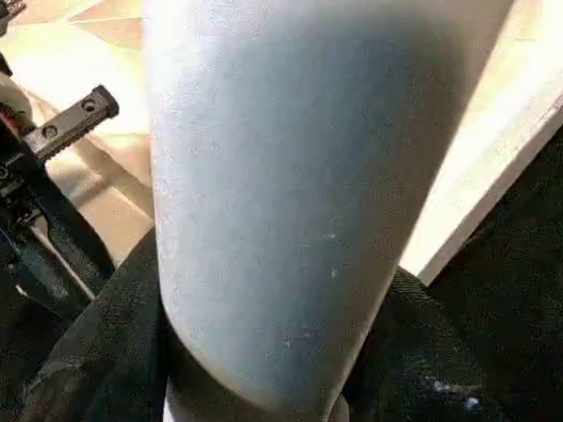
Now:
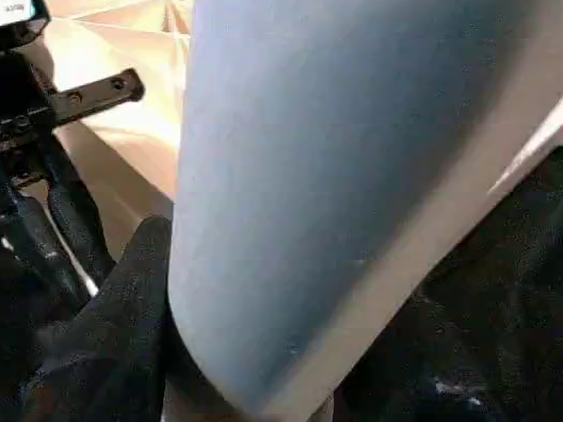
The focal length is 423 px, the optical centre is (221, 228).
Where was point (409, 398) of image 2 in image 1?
on the gripper
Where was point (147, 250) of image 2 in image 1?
on the gripper
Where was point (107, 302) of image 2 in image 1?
on the gripper
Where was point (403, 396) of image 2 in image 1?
on the gripper
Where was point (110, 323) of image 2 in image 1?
on the gripper
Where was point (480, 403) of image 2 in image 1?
on the gripper
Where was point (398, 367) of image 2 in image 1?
on the gripper
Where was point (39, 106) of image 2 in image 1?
[14, 157]
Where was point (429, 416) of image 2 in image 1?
on the gripper
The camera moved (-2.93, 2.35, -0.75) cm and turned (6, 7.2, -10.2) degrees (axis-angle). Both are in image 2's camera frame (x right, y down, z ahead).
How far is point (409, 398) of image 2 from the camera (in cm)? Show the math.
Same point in image 1: it moves with the camera, so can't triangulate
Estimated depth: about 6.3 cm
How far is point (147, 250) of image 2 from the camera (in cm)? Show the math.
Same point in image 1: it moves with the camera, so can't triangulate
Estimated depth: about 8.2 cm
